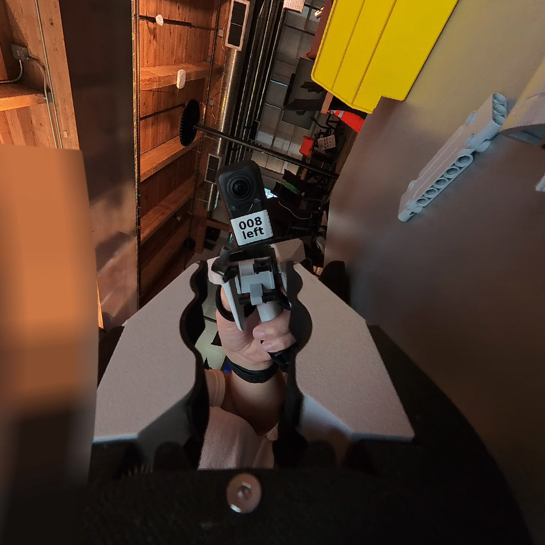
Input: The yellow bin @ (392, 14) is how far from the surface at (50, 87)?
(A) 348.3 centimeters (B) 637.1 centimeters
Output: A
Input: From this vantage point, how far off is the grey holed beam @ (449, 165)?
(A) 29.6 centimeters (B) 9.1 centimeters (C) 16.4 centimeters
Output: C
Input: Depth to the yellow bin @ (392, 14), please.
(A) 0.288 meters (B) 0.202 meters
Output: A
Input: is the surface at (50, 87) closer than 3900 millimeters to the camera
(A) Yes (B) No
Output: A
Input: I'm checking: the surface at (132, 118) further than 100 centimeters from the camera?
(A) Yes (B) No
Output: A
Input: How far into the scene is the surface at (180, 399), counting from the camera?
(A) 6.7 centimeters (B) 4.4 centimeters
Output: A
